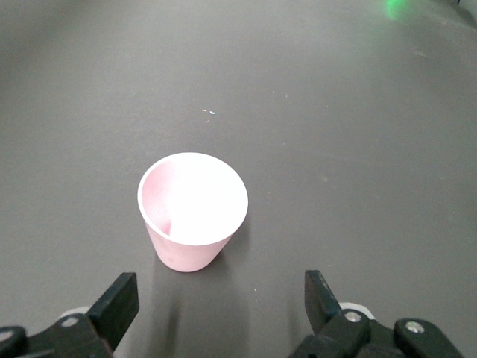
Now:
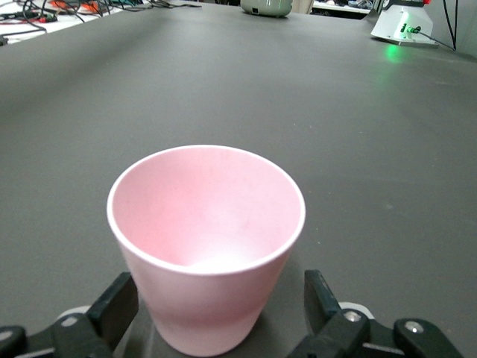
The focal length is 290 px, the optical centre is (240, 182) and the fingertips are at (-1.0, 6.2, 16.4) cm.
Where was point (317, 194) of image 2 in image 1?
[276, 164]
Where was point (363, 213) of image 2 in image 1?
[304, 183]
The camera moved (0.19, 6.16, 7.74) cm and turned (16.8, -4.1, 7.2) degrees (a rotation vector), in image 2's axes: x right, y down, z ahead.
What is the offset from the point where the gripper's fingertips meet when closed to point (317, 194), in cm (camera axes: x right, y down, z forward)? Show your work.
Match in image 1: (276, 164)
Lens distortion: small
Without the rotation = (276, 164) rotated by (-16.8, 4.1, -7.2) degrees = (301, 244)
Shift in y = 244 - 194 = 50 px
Pixels from centre = 244 - 182 = 62 px
Depth = (focal length * move down - pixels from centre * move ahead) / shift = (290 * 6.16 - 62 * 7.74) / 50 = (1786.4 - 479.88) / 50 = 1306.52 / 50 = 26.1 cm
Right of the camera = (x - centre x) * depth / focal length = (317 - 240) * 26.1 / 290 = 6.9 cm
Down from the camera = (y - centre y) * depth / focal length = (194 - 182) * 26.1 / 290 = 1.1 cm
From the fingertips = (right, down, depth) - fingertips = (6.9, 1.1, 26.1) - (-1.0, 6.2, 16.4) = (7.9, -5.1, 9.7) cm
Would the fingertips close on that exact spot? no
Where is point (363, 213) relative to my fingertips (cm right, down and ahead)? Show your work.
Match in image 1: (304, 183)
Lens distortion: small
Without the rotation = (304, 183) rotated by (-16.8, 4.1, -7.2) degrees = (335, 261)
Shift in y = 261 - 213 = 48 px
Pixels from centre = 261 - 182 = 79 px
Depth = (focal length * move down - pixels from centre * move ahead) / shift = (290 * 6.16 - 79 * 7.74) / 48 = (1786.4 - 611.46) / 48 = 1174.94 / 48 = 24.5 cm
Right of the camera = (x - centre x) * depth / focal length = (363 - 240) * 24.5 / 290 = 10.4 cm
Down from the camera = (y - centre y) * depth / focal length = (213 - 182) * 24.5 / 290 = 2.6 cm
From the fingertips = (right, down, depth) - fingertips = (10.4, 2.6, 24.5) - (-1.0, 6.2, 16.4) = (11.4, -3.6, 8.1) cm
Would the fingertips close on that exact spot? no
